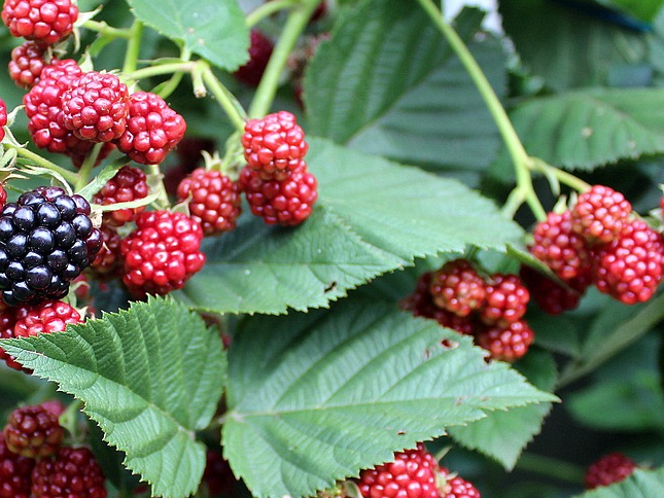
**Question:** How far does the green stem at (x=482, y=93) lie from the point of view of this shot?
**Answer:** 28.9 cm

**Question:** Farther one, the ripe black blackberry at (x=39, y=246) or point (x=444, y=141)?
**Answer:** point (x=444, y=141)

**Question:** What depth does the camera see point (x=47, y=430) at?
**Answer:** 22.8 cm

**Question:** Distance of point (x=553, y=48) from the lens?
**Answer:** 33.1 cm

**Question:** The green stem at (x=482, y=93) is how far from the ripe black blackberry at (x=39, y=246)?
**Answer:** 13.5 cm

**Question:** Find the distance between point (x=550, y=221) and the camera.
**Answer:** 24.6 cm

